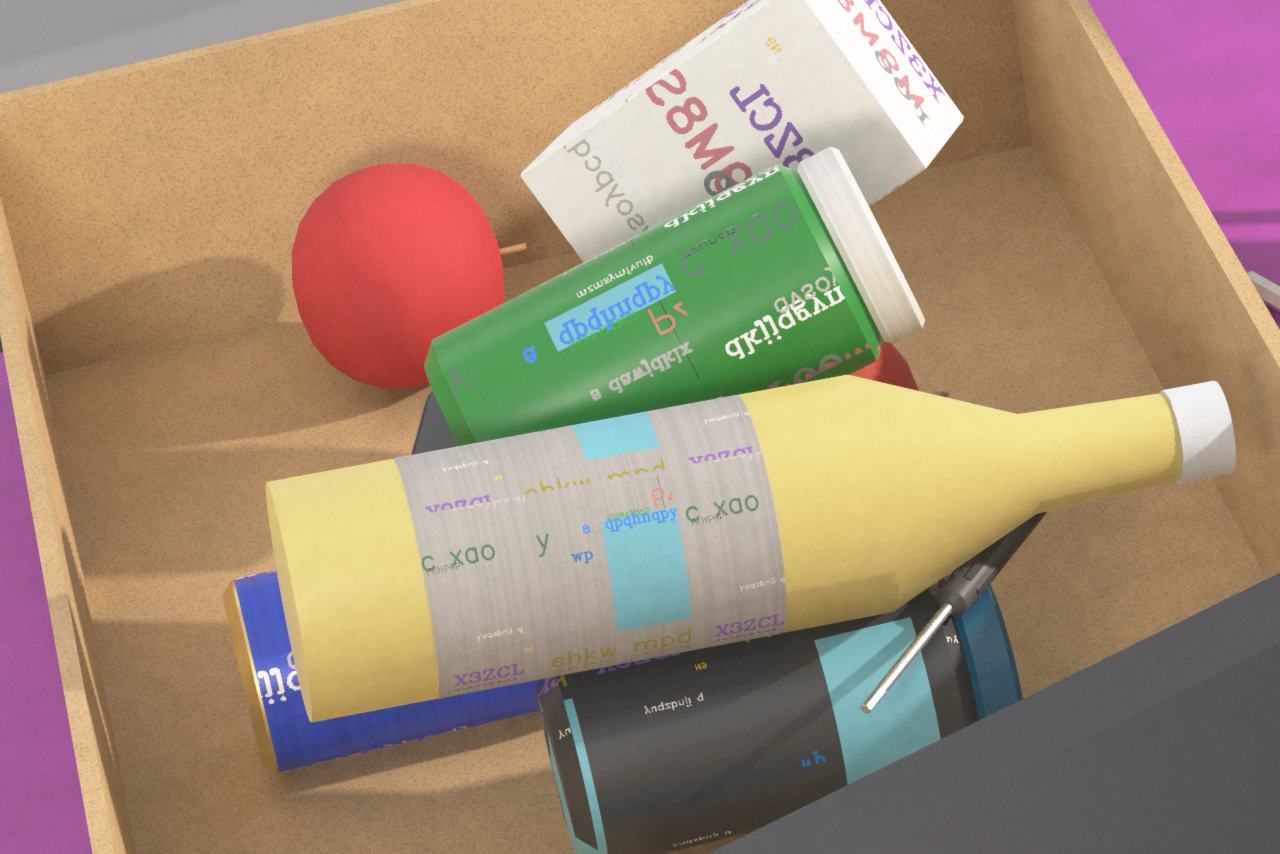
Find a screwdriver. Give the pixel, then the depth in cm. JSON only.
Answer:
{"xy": [958, 598], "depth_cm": 176.6}

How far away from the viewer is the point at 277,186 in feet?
6.892

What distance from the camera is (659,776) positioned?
175.9 centimetres

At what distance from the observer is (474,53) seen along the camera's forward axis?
2088 mm

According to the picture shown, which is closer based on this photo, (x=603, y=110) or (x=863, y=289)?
(x=863, y=289)

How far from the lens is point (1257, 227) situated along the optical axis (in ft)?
6.819

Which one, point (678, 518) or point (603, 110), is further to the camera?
point (603, 110)

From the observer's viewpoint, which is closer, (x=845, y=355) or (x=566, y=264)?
(x=845, y=355)

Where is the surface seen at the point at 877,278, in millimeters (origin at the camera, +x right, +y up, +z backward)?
(76, 47, -1793)

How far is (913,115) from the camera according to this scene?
1896 mm

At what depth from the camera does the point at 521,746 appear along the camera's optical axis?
186.4cm

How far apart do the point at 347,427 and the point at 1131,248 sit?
0.973 feet

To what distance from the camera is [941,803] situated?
1091 mm

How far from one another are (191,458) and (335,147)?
0.438 ft

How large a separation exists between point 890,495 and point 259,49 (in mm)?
438

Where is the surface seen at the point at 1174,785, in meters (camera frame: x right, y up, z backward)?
(0.107, -0.072, -1.119)

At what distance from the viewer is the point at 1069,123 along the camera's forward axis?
2056 mm

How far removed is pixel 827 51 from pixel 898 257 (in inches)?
9.16

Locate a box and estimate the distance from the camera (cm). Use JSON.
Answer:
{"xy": [746, 118], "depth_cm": 188.9}
